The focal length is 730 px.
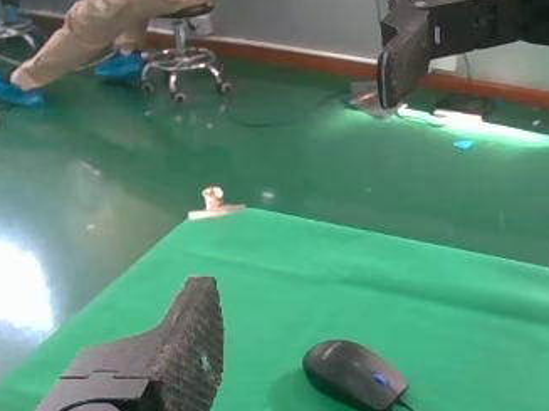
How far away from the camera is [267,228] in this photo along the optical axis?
949 mm

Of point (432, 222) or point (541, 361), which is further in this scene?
point (432, 222)

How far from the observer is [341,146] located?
2.987 m

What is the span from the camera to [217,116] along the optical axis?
331.6 centimetres

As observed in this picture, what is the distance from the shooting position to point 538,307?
30.60 inches

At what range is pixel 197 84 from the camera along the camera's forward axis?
365.7 cm

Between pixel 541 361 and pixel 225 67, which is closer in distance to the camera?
pixel 541 361

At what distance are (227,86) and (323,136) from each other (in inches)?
27.29

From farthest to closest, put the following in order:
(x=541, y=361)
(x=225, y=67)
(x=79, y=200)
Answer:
(x=225, y=67) → (x=79, y=200) → (x=541, y=361)

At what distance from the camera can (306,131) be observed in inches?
123.29

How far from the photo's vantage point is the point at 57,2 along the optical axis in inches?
164.46

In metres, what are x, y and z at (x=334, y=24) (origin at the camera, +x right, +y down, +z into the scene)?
(0.296, -0.854, 3.528)

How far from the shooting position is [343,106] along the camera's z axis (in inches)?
131.29

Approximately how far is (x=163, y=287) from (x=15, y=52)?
3.570 m

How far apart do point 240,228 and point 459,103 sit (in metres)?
2.562

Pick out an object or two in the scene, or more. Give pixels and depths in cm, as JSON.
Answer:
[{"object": "mouse", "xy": [355, 374], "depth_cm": 67.1}]

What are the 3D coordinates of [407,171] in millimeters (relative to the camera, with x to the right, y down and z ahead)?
(506, -128, 2763)

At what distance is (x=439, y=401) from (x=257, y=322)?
219 millimetres
